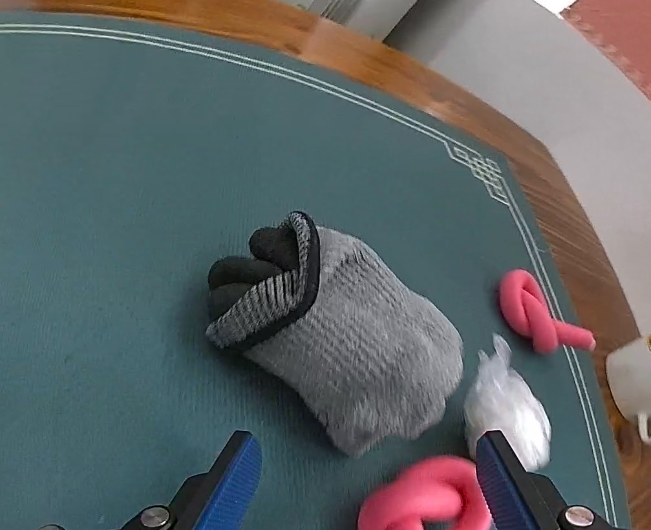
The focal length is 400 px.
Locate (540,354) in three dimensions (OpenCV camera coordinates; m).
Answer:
(0.150, 0.059, 0.241)

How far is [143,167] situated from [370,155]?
0.505ft

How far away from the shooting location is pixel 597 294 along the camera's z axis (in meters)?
0.378

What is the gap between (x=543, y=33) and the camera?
26.70 inches

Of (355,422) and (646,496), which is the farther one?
(646,496)

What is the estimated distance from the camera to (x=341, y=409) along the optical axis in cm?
12.6

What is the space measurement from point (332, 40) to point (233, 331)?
0.365 m

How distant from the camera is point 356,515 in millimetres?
131

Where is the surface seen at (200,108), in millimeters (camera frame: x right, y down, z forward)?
(-76, -96, 219)

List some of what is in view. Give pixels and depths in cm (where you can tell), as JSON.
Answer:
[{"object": "rolled grey sock", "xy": [343, 340], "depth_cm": 12.9}, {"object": "crumpled clear bag", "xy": [508, 408]}]

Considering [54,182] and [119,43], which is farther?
[119,43]

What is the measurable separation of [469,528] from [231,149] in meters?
0.218

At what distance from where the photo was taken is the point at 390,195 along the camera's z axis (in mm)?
253

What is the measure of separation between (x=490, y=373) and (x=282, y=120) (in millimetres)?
196

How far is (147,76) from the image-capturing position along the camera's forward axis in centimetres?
21.5

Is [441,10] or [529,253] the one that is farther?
[441,10]

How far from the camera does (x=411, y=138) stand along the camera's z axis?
0.317 m

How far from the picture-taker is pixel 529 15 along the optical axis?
2.364 ft
